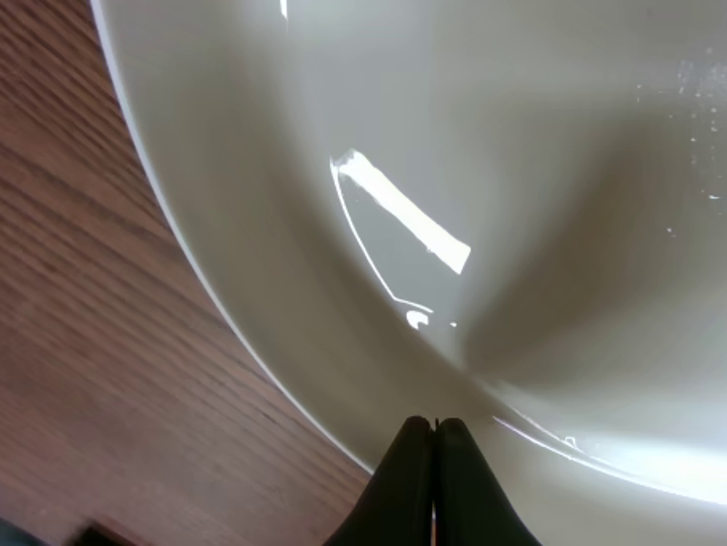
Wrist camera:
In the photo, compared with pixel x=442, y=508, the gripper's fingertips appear higher.
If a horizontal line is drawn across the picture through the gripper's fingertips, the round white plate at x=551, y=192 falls above it.
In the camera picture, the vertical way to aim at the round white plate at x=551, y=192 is up.
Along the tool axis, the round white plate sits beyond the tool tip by 0.014 meters.
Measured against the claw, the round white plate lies right.
